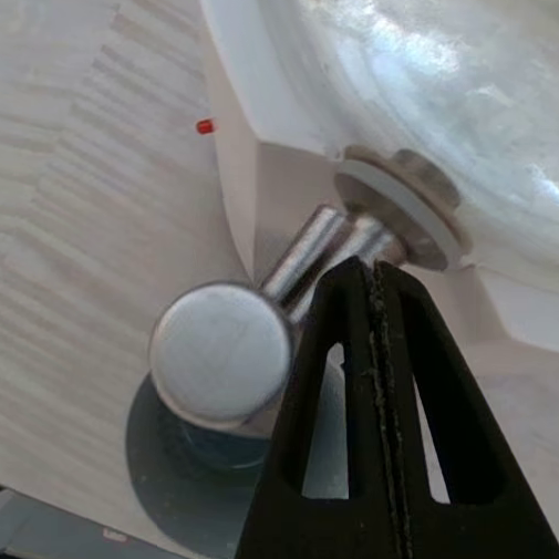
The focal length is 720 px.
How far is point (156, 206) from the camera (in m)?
0.380
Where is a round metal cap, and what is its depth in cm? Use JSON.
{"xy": [223, 342], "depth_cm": 10.8}
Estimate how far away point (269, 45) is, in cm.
14.7
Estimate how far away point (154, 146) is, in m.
0.383
